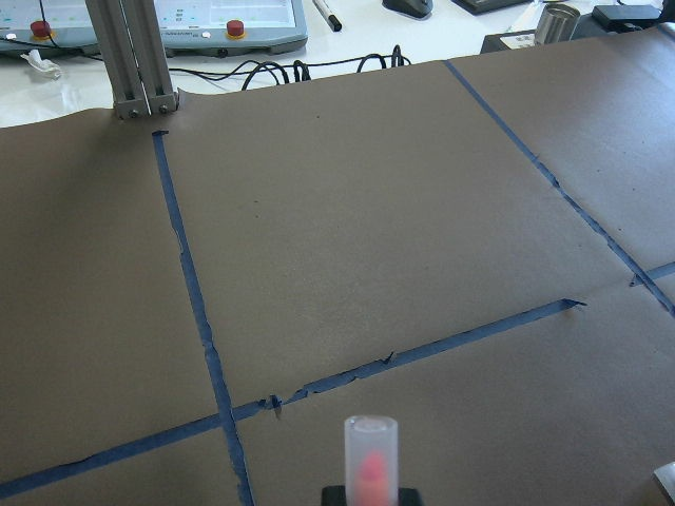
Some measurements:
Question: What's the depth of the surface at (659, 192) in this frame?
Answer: Maybe 54.5 cm.

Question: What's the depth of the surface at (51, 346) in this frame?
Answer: Maybe 38.2 cm.

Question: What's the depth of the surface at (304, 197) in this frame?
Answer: Maybe 50.5 cm.

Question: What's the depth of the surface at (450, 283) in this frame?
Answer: Maybe 44.7 cm.

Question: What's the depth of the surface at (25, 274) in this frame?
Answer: Maybe 42.3 cm.

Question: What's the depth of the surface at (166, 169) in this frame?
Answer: Maybe 51.7 cm.

